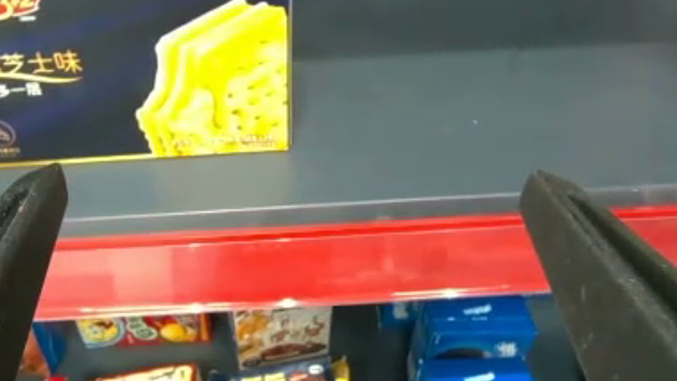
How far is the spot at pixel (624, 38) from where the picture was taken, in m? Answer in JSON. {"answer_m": 0.395}
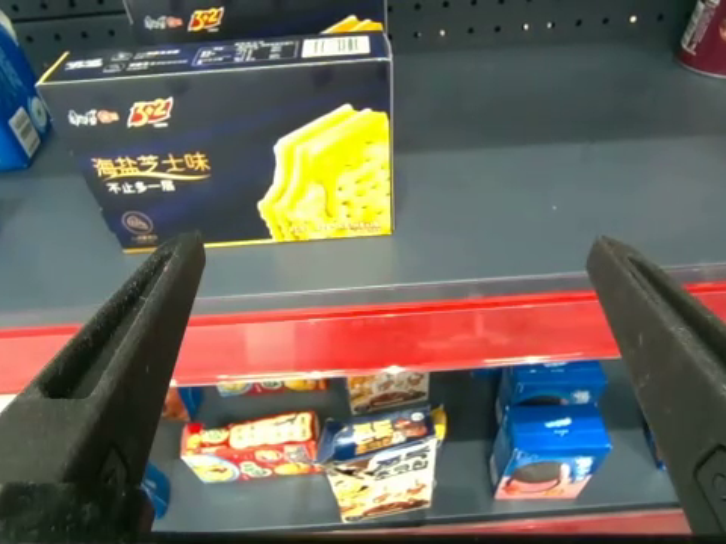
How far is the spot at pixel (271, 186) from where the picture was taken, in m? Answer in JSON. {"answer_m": 0.262}
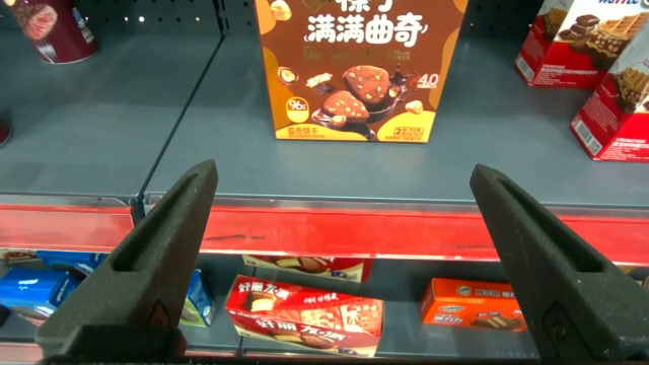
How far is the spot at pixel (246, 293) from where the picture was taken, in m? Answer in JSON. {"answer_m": 0.533}
